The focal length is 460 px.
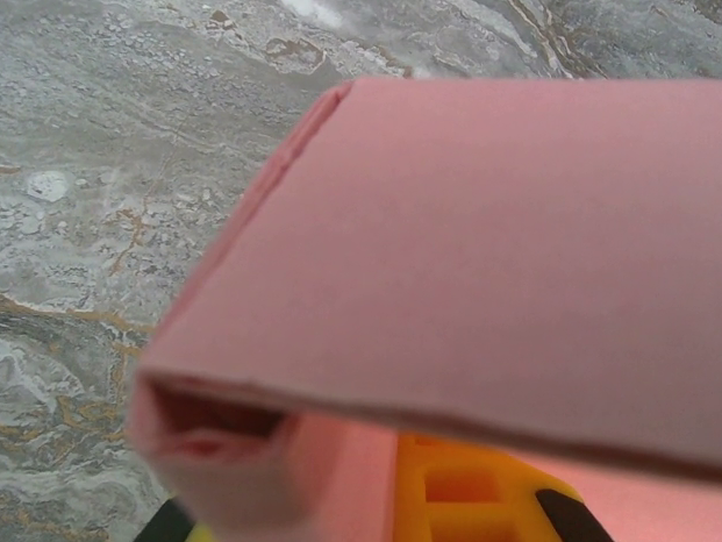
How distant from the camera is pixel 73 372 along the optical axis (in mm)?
122

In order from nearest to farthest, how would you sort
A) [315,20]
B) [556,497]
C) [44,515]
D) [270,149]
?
[556,497] → [44,515] → [270,149] → [315,20]

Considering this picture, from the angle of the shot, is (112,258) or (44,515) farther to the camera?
(112,258)

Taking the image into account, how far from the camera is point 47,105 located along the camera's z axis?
0.14 m

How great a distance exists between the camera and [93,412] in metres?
0.12

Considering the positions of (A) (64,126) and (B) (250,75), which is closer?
(A) (64,126)

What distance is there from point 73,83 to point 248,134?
5.7 centimetres

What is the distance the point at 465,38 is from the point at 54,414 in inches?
7.81

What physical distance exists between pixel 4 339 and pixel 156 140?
0.07 m

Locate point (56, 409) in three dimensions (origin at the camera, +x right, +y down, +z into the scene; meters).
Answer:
(-0.079, 0.036, 0.118)

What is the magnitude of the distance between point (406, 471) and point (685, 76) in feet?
0.81

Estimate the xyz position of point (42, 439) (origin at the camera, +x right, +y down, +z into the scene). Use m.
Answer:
(-0.081, 0.043, 0.116)

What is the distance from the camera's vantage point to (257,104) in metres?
0.16

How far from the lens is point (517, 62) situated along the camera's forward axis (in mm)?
195

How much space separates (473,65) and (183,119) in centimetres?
11.8

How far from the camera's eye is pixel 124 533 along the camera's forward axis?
0.11 metres

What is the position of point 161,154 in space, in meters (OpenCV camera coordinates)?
(-0.064, -0.037, 0.146)

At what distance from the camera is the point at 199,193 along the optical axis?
5.70 inches

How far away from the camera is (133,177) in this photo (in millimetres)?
142

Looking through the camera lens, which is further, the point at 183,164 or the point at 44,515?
the point at 183,164

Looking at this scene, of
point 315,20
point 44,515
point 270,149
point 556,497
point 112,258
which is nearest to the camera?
point 556,497

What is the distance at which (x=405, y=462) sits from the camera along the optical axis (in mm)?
69
